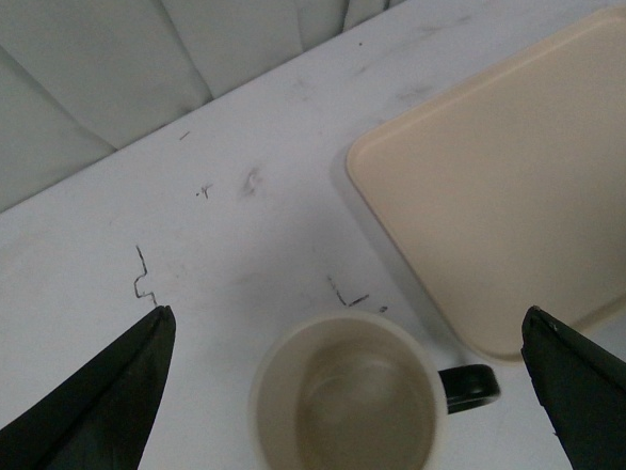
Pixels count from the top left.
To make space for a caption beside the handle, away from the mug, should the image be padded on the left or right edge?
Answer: right
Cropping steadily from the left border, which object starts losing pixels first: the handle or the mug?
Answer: the mug
